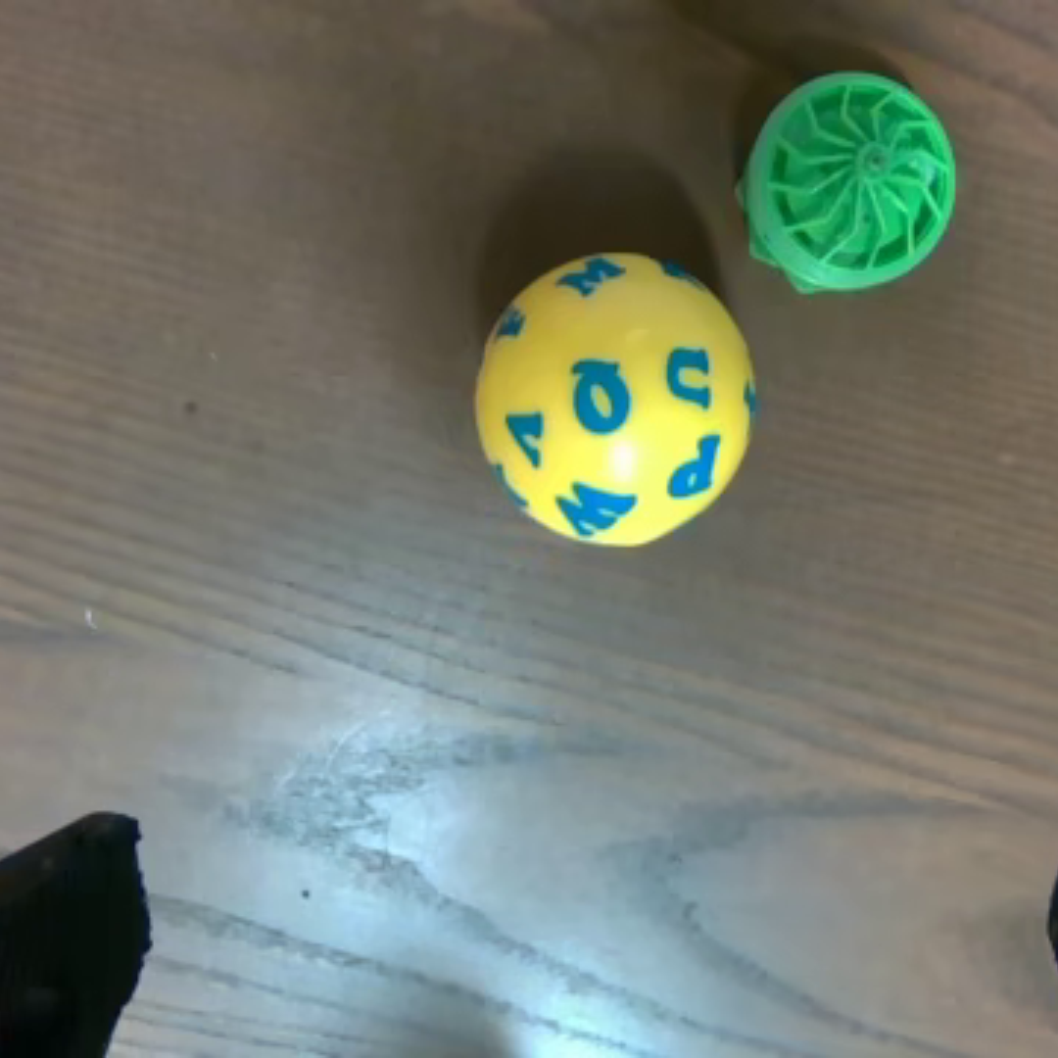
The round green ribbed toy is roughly 5 centimeters across.
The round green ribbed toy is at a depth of 23 centimeters.
